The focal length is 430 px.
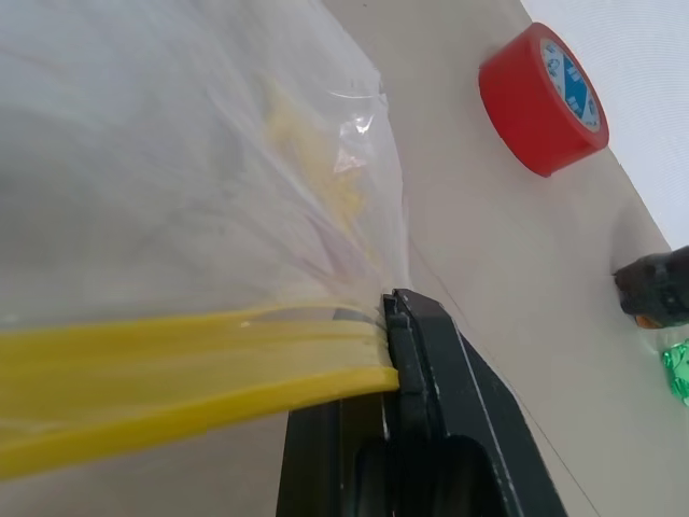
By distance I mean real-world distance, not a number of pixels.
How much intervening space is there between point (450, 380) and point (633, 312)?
0.35 metres

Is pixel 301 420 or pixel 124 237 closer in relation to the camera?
pixel 301 420

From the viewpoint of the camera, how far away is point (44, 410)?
0.197 feet

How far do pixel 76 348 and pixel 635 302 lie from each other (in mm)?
385

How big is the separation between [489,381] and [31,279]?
10.2cm

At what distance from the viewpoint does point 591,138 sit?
30.0 centimetres

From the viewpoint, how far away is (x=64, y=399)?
0.06m

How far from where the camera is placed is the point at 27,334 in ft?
0.25

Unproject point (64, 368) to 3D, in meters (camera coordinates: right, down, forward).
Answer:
(-0.045, 0.018, 0.068)

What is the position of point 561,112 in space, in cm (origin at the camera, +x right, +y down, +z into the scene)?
(15.2, -9.9, 28.6)

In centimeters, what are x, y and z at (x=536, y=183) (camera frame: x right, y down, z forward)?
(15.2, -5.7, 32.5)

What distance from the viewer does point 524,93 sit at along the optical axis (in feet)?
0.98

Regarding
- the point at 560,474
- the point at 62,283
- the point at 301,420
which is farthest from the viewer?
the point at 560,474

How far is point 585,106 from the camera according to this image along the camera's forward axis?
1.097 feet

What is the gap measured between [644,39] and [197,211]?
21.19 inches

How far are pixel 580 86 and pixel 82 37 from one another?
353 millimetres

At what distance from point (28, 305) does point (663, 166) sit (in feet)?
1.95

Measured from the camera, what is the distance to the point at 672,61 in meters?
0.45

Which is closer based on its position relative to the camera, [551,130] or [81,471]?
[81,471]

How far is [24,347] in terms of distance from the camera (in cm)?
7.2

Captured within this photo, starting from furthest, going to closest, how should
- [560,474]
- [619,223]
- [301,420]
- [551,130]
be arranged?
[619,223]
[551,130]
[560,474]
[301,420]

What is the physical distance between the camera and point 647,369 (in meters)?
0.33

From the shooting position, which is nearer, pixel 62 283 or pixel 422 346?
pixel 422 346
